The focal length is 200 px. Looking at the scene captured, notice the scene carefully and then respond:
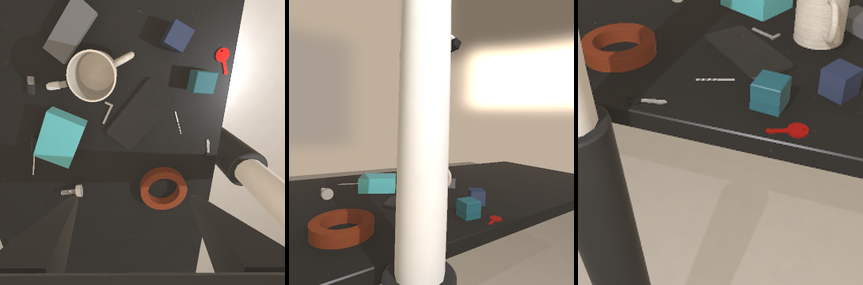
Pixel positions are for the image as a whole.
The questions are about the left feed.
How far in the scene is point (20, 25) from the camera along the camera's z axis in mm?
337

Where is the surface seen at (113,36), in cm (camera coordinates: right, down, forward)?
(-5.5, -19.6, 36.5)

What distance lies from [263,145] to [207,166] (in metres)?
1.206

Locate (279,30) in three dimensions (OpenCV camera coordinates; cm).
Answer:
(73.9, -61.6, 121.0)

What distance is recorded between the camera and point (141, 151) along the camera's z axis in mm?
469

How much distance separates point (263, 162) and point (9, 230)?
2.214 feet

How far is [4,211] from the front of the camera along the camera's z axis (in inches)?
19.56

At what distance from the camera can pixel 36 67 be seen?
0.368 meters

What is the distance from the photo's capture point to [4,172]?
45.0cm

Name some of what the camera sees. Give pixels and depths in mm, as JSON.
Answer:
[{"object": "plug", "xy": [56, 85], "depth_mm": 374}, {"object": "mug", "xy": [93, 73], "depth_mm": 383}, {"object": "block", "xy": [202, 81], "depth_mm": 381}, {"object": "hex key", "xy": [108, 111], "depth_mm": 417}, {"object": "cube", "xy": [177, 36], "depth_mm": 346}, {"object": "box", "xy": [59, 137], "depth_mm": 387}]

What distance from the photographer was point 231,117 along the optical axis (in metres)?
1.392

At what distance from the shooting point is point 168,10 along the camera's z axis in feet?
1.187

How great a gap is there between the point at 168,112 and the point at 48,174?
0.319m

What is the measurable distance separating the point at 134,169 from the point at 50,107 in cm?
23.7

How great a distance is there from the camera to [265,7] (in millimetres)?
1154
